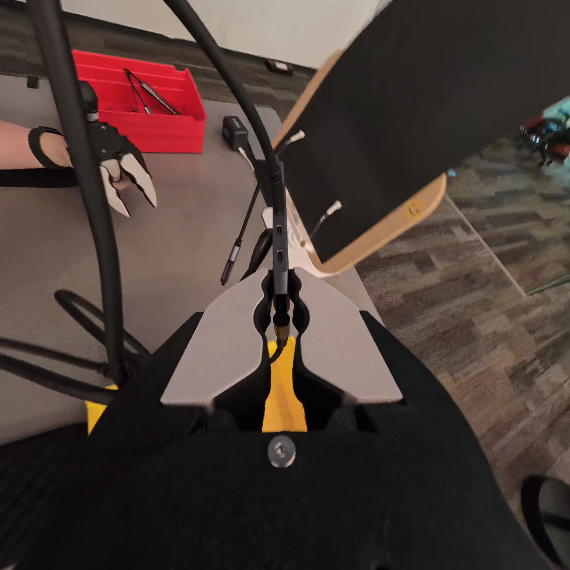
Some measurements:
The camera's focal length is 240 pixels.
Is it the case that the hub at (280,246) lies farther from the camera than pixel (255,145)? no
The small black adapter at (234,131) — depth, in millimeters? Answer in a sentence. The range from the camera to the small black adapter at (234,131) is 652 millimeters.
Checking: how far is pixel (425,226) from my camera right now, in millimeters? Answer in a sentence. Along the camera's viewing axis, pixel (425,226) is 2109 millimeters out.
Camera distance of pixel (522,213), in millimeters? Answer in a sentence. Measured from the camera, pixel (522,213) is 2854 millimeters away.
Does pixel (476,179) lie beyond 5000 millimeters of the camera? no
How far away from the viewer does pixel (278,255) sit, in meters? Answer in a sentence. The range from the camera to pixel (278,255) is 0.129 meters.
